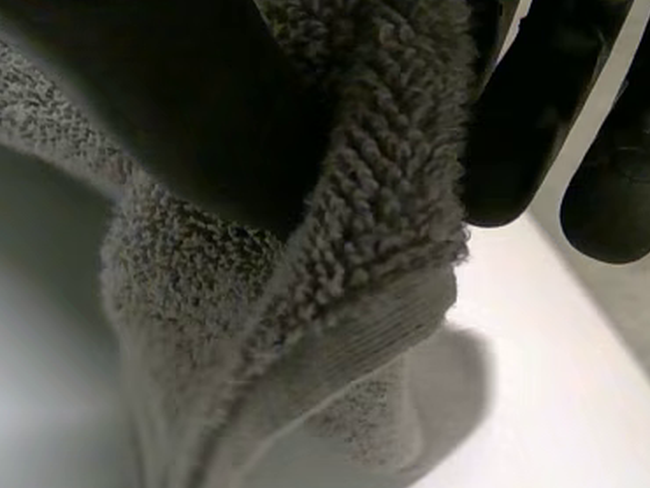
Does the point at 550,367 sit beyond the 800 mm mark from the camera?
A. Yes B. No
B.
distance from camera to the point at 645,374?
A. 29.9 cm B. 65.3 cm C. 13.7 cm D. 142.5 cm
B.
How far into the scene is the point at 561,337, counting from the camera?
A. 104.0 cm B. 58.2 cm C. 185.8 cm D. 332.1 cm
B.
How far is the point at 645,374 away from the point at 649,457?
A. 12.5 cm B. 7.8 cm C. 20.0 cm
A.
